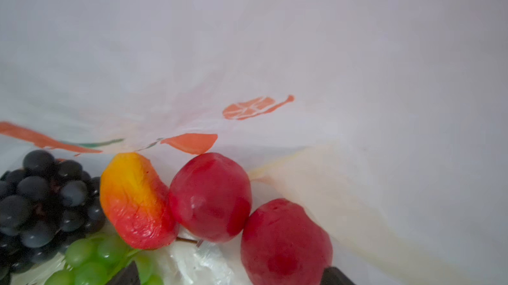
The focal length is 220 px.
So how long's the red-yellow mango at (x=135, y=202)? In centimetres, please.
It comes to about 7.5 centimetres.

